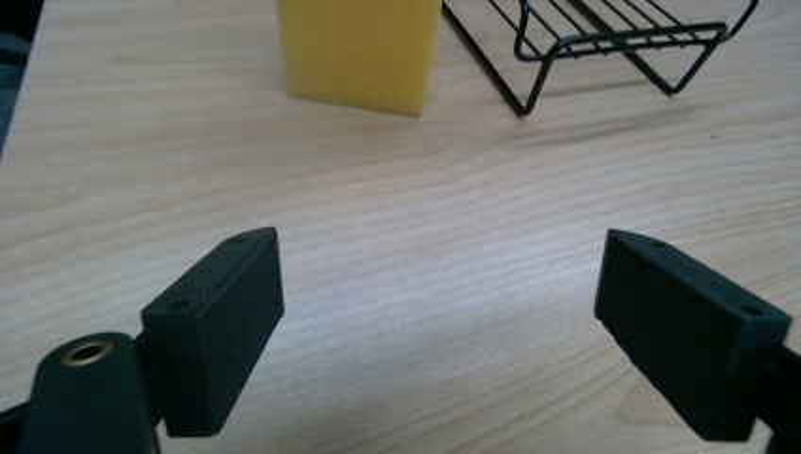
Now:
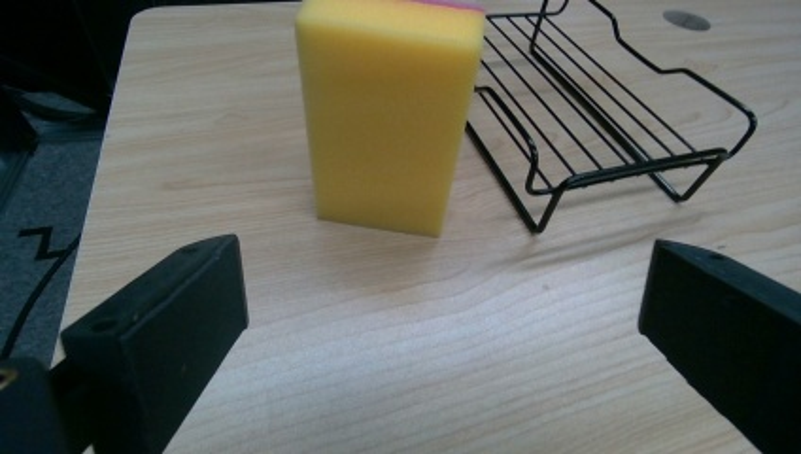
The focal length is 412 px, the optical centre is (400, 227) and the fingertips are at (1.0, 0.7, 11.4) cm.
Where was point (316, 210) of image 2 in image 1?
[286, 88]
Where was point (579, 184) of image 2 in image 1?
[568, 52]
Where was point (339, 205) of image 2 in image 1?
[311, 80]
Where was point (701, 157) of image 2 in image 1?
[698, 35]
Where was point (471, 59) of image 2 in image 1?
out of view
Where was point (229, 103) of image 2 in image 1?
out of view
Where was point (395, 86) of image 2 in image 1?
out of view
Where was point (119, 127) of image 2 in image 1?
[61, 3]
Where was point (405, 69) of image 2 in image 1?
out of view
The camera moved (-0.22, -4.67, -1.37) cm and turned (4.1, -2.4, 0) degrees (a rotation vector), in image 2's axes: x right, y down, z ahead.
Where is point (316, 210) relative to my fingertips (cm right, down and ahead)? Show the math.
Match in image 1: (286, 88)
Lens distortion: small
Without the rotation = (286, 88) rotated by (-4.1, 2.4, 0) degrees = (307, 121)
Shift in y = 121 - 210 = -89 px
Pixels from centre = 121 - 227 = -106 px
Depth = (focal length * move down - pixels from centre * move ahead) / shift = (412 * (-4.67) - (-106) * (-1.37)) / (-89) = (-1924.04 - 145.22) / (-89) = -2069.26 / (-89) = 23.3 cm
Right of the camera = (x - centre x) * depth / focal length = (316 - 400) * 23.3 / 412 = -4.8 cm
Down from the camera = (y - centre y) * depth / focal length = (210 - 227) * 23.3 / 412 = -1.0 cm
From the fingertips = (right, down, depth) - fingertips = (-4.8, -1.0, 23.3) - (1.0, 0.7, 11.4) = (-5.8, -1.7, 11.9) cm
Would the fingertips close on that exact spot? no
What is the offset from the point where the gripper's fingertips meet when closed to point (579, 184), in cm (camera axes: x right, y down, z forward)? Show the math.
Match in image 1: (568, 52)
Lens distortion: small
Without the rotation = (568, 52) rotated by (-4.1, 2.4, 0) degrees = (584, 83)
Shift in y = 83 - 184 = -101 px
Pixels from centre = 83 - 227 = -144 px
Depth = (focal length * move down - pixels from centre * move ahead) / shift = (412 * (-4.67) - (-144) * (-1.37)) / (-101) = (-1924.04 - 197.28) / (-101) = -2121.32 / (-101) = 21.0 cm
Right of the camera = (x - centre x) * depth / focal length = (579 - 400) * 21.0 / 412 = 9.1 cm
Down from the camera = (y - centre y) * depth / focal length = (184 - 227) * 21.0 / 412 = -2.2 cm
From the fingertips = (right, down, depth) - fingertips = (9.1, -2.2, 21.0) - (1.0, 0.7, 11.4) = (8.1, -2.9, 9.6) cm
Would the fingertips close on that exact spot? no
